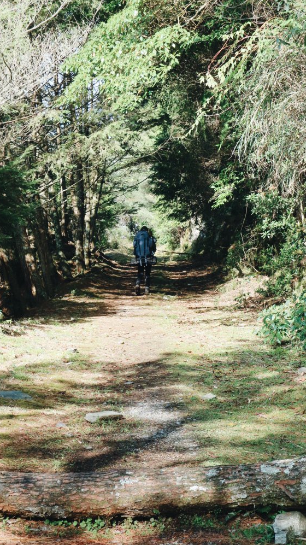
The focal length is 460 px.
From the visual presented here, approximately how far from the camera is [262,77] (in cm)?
747

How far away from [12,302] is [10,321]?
3799 mm

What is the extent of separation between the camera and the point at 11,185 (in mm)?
9095

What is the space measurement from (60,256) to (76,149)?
638 cm

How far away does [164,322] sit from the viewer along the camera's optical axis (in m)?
11.9

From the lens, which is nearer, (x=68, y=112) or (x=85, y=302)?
(x=68, y=112)

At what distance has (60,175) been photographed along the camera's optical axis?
15.4 meters

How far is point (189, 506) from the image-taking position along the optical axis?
10.9 ft

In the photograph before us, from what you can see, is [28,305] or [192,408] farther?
[28,305]

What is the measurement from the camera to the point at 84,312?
13660 millimetres

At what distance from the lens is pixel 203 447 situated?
459 centimetres

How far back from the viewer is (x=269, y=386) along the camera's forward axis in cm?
659

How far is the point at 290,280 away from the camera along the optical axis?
1123 cm

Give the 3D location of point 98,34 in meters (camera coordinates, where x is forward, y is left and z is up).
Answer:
(11.14, 1.31, 5.74)

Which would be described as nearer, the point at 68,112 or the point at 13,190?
the point at 13,190

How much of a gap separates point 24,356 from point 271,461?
5.70 m

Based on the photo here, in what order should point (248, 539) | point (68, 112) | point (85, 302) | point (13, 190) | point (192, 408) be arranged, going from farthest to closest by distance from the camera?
point (85, 302), point (68, 112), point (13, 190), point (192, 408), point (248, 539)

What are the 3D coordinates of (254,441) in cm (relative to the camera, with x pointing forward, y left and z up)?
(467, -103, -172)

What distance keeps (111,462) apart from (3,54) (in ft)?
30.2

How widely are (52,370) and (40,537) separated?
14.9ft

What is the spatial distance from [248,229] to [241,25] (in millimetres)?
7298

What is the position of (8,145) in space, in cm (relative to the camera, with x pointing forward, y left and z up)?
(1292, 405, 355)

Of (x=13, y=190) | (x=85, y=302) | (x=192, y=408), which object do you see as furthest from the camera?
(x=85, y=302)
